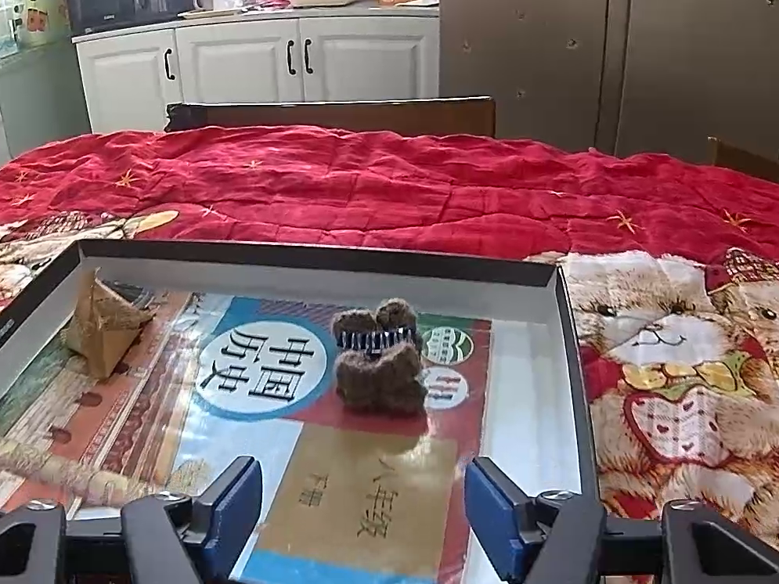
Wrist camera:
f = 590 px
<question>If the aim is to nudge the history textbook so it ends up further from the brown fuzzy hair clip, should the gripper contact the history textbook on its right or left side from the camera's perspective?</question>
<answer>Right.</answer>
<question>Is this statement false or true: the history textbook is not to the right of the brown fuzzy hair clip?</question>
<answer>True.</answer>
